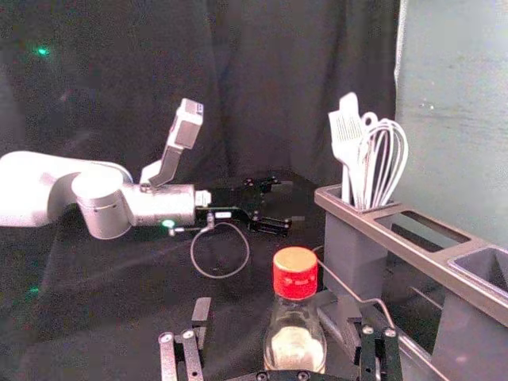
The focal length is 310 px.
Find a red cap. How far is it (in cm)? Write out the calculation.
Pixel: (295, 263)
Endpoints: (295, 247), (295, 299)
Apparent size = 299 − 247 = 52 px
Real size ≈ 3.4 cm
Distance from the camera = focal length × real size / apparent size = 310 × 3.4 / 52 = 20.3 cm
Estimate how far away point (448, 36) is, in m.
0.732
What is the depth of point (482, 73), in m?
0.682
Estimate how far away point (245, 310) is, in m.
0.387
